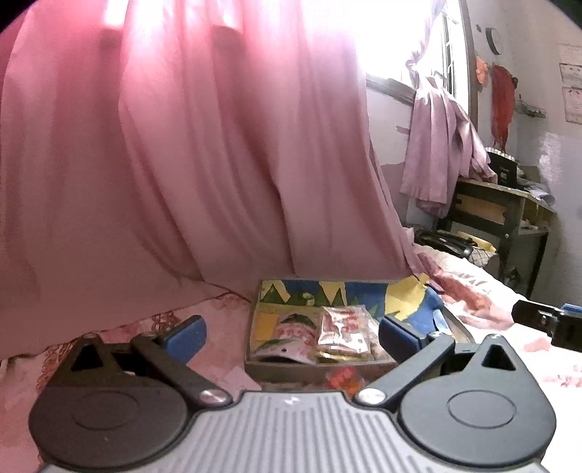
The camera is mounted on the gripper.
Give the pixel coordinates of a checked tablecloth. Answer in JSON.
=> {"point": null}
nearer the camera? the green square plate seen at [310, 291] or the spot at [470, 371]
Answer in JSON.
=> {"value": null}
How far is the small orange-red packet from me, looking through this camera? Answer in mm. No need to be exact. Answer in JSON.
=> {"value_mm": 274}
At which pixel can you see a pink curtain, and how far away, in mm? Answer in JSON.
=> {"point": [182, 164], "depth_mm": 442}
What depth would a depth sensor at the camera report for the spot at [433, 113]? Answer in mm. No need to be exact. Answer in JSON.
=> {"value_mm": 763}
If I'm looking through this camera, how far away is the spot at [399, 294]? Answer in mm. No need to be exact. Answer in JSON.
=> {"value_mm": 546}
